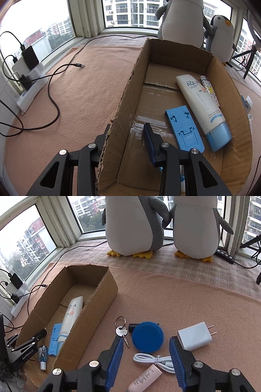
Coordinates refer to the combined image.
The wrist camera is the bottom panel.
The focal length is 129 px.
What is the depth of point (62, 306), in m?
0.287
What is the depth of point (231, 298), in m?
0.228
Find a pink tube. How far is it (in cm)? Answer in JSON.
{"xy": [143, 380], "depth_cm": 16.0}
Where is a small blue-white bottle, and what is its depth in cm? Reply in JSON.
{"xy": [42, 353], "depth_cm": 19.5}
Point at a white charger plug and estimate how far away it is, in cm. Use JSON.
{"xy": [195, 335], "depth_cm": 18.0}
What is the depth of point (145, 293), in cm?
27.0
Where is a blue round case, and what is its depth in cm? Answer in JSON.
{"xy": [147, 336], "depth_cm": 19.3}
